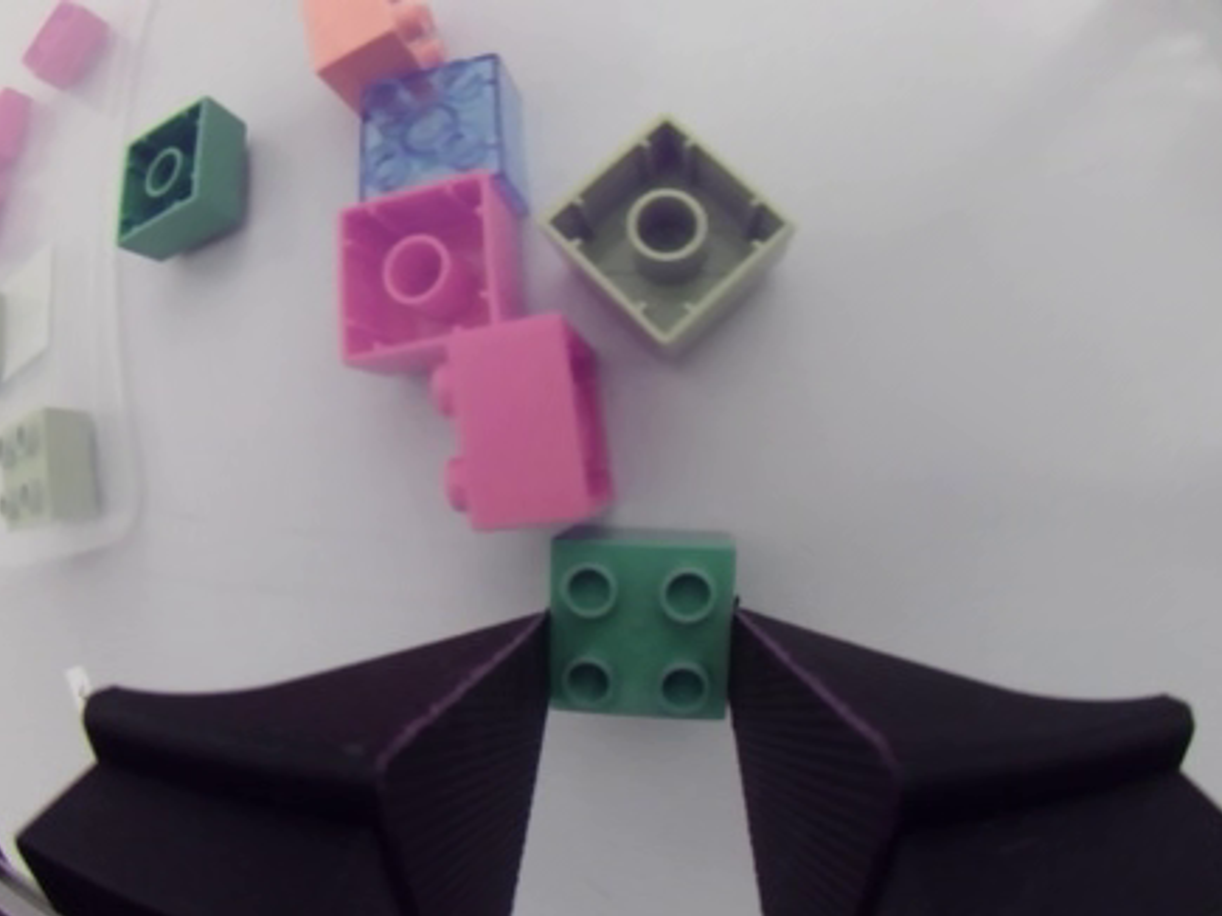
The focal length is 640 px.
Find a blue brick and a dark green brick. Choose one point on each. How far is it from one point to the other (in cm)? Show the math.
Blue brick: at (442, 113), depth ≈ 11.0 cm
Dark green brick: at (641, 580), depth ≈ 10.3 cm
Gap across the image ≈ 9.7 cm
Depth gap = 11.0 - 10.3 = 0.7 cm
Distance = sqrt(gap across the image^2 + depth gap^2) = sqrt(9.7^2 + 0.7^2) = 9.7 cm
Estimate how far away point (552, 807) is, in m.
0.125
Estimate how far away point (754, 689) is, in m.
0.087
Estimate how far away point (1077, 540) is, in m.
0.115
